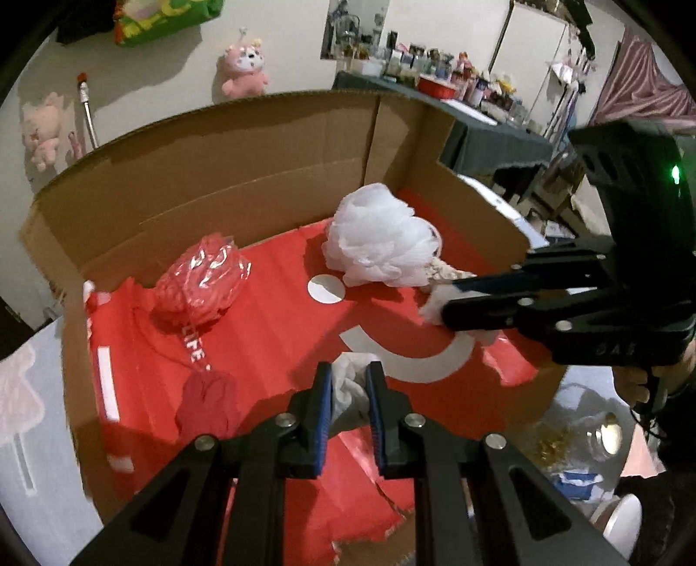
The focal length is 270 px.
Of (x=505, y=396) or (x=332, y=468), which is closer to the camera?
(x=332, y=468)

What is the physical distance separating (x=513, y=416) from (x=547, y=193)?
9.049 feet

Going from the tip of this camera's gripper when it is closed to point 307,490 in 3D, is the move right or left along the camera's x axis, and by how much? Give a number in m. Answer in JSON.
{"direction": "left", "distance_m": 0.026}

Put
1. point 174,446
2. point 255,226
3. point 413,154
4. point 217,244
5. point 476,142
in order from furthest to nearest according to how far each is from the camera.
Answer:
point 476,142, point 413,154, point 255,226, point 217,244, point 174,446

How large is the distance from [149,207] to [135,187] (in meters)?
0.020

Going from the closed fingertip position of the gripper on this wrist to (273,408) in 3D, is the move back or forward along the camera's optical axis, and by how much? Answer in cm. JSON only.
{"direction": "forward", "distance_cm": 3.2}

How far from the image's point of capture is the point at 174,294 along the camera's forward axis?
0.149m

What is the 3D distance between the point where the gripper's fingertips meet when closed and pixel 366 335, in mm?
75

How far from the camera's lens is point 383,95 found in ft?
0.582

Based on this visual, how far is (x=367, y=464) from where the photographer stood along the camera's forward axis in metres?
0.150

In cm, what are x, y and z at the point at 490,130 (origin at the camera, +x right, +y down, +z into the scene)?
(45.0, -54.1, 62.9)

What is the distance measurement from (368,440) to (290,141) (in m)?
0.224

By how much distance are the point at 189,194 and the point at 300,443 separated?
183mm

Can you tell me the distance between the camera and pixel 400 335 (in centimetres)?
20.9

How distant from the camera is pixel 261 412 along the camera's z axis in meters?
0.159

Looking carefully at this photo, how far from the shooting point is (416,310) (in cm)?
22.5

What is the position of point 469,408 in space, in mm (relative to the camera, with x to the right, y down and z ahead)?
(93, 82, 180)

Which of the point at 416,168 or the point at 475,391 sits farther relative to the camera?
the point at 416,168

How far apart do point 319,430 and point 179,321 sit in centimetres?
14.5

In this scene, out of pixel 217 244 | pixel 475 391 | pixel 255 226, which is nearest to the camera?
pixel 217 244

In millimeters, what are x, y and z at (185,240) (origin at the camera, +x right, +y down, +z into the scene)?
(-134, -50, 186)

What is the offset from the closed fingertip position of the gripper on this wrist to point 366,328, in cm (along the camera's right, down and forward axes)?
(1.4, -1.4, 7.7)

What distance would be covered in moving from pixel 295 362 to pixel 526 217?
6.229 ft

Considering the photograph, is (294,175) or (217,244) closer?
(217,244)

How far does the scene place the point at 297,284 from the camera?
0.723 feet

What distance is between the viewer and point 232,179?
175mm

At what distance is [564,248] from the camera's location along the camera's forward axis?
0.422 ft
